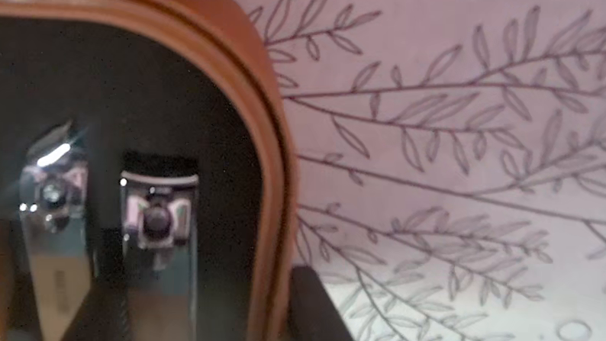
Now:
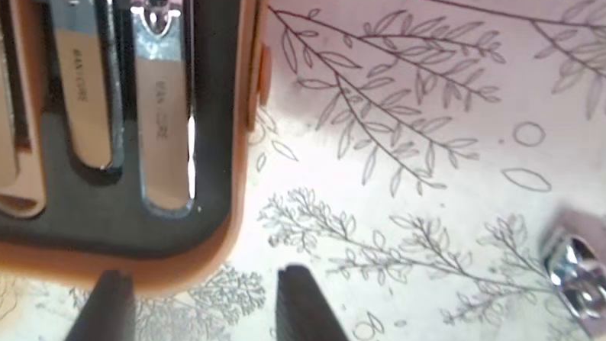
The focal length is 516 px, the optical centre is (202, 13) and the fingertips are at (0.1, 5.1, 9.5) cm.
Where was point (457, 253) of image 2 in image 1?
out of view
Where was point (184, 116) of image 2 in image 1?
out of view
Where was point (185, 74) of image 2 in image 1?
[187, 302]
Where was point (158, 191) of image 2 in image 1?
out of view
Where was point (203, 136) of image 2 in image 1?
out of view
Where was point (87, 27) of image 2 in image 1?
[69, 248]
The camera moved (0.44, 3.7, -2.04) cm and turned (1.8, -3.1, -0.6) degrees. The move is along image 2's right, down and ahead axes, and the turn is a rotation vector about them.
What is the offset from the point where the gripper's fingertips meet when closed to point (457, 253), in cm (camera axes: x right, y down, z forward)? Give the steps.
Match in image 1: out of view, so can't triangulate
Depth by eye ≈ 12.8 cm
Right of the camera ≈ 6.4 cm
Down from the camera ≈ 5.6 cm
From the fingertips = (right, down, depth) - fingertips = (6.4, 5.6, 12.8) - (0.1, 5.1, 9.5) = (6.3, 0.5, 3.3) cm
Would closing now pinch that exact spot? no
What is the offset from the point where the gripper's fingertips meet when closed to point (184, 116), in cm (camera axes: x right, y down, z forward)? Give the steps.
Match in image 1: out of view, so can't triangulate
Depth by eye ≈ 10.8 cm
Right of the camera ≈ -0.4 cm
Down from the camera ≈ 2.0 cm
From the fingertips = (right, down, depth) - fingertips = (-0.4, 2.0, 10.8) - (0.1, 5.1, 9.5) = (-0.5, -3.1, 1.3) cm
Would closing now pinch that exact spot? no
